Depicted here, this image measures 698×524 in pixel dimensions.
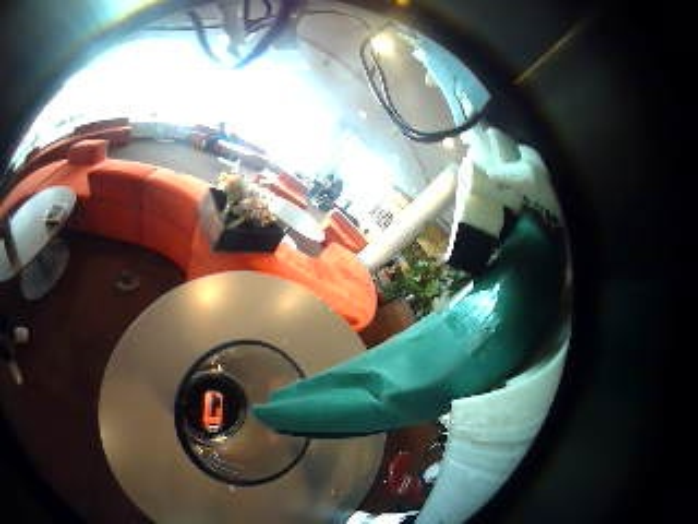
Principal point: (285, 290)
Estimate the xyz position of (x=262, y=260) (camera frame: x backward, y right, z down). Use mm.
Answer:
(-832, -105, -155)

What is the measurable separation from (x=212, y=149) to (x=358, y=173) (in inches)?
176.06

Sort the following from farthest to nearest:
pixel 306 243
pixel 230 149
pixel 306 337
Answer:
1. pixel 230 149
2. pixel 306 243
3. pixel 306 337

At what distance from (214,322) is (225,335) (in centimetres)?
4.2

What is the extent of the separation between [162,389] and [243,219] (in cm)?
85.9

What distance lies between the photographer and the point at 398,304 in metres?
3.922

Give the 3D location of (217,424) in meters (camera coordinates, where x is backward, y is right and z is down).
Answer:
(-0.187, -0.097, 0.198)

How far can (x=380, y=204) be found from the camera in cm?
496.6

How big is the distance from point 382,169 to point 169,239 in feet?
21.045

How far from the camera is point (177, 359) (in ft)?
0.928

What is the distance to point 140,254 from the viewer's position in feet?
3.404

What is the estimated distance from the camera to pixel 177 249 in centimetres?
105.9

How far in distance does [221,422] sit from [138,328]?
249 millimetres

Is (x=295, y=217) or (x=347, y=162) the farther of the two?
(x=347, y=162)

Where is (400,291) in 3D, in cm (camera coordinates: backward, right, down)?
(-261.4, 215.8, 1.3)

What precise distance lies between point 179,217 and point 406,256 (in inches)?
187.24

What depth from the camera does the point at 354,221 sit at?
5.353 m

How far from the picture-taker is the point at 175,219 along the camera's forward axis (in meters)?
0.885

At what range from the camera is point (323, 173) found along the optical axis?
4.473m

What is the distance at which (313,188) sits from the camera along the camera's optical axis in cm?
464.9

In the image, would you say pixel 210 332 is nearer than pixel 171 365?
No

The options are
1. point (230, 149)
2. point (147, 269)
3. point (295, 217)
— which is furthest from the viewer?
point (230, 149)

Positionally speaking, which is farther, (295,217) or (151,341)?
(295,217)
